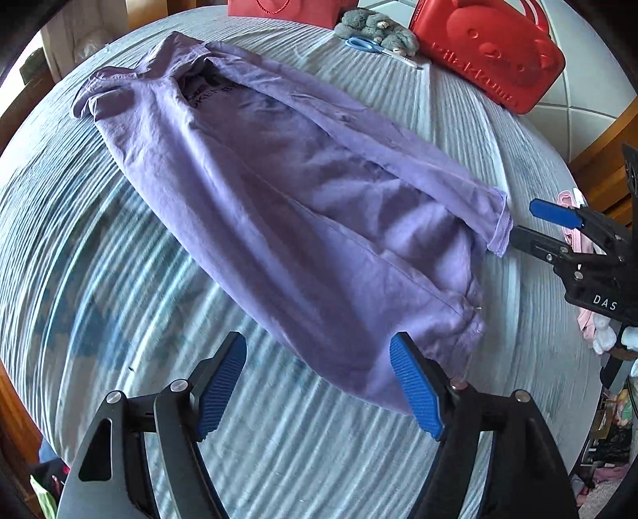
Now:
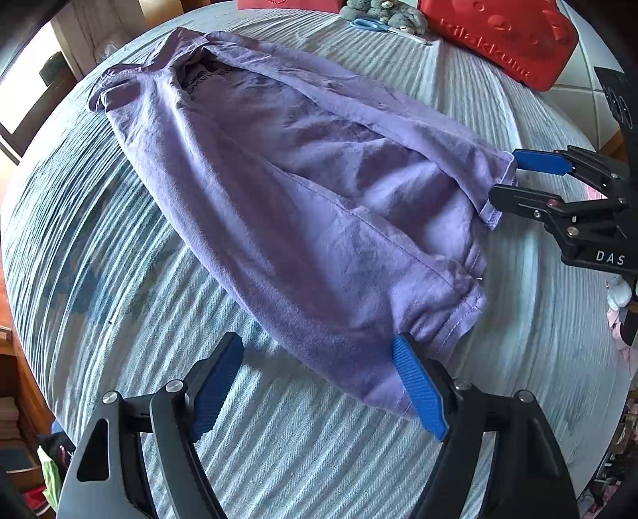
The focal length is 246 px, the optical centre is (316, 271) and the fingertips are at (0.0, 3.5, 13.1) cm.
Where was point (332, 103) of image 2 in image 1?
[350, 140]
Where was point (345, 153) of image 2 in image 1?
[367, 195]
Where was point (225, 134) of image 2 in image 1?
[247, 167]
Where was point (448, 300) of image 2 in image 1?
[458, 327]
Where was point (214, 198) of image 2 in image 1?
[248, 239]
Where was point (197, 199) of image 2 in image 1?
[230, 240]
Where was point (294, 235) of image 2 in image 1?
[331, 279]
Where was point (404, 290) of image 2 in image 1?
[423, 322]
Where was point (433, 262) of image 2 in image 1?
[448, 298]
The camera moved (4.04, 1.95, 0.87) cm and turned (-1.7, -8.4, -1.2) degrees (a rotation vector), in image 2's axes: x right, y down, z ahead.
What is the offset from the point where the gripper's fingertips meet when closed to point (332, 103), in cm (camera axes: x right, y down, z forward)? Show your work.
Same point in image 1: (350, 140)
Lens distortion: large, but it mostly cancels out here
With the camera's turn undone = (350, 140) rotated by (1.7, 8.4, 1.2) degrees = (392, 127)
Shift in x = 392 - 332 = 60 px
Pixels from centre = 392 - 316 = 76 px
Depth = (focal length * move right - pixels from centre * move ahead) / shift = (246 * 4.04 - 76 * 0.87) / 60 = (993.84 - 66.12) / 60 = 927.72 / 60 = 15.5 cm
Right of the camera ≈ 1.3 cm
Down from the camera ≈ -12.7 cm
From the fingertips = (right, down, depth) - fingertips = (1.3, -12.7, 15.5) - (0.0, 3.5, 13.1) = (1.3, -16.2, 2.4) cm
Between the fingers? no
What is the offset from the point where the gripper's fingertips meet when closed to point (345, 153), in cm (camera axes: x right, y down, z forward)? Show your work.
Same point in image 1: (367, 195)
Lens distortion: small
With the camera's turn undone = (367, 195) rotated by (1.7, 8.4, 1.2) degrees = (409, 185)
Shift in x = 409 - 345 = 64 px
Pixels from centre = 409 - 316 = 93 px
Depth = (focal length * move right - pixels from centre * move ahead) / shift = (246 * 4.04 - 93 * 0.87) / 64 = (993.84 - 80.91) / 64 = 912.93 / 64 = 14.3 cm
Right of the camera ≈ 1.9 cm
Down from the camera ≈ -7.5 cm
From the fingertips = (right, down, depth) - fingertips = (1.9, -7.5, 14.3) - (0.0, 3.5, 13.1) = (1.9, -11.0, 1.2) cm
Between the fingers? no
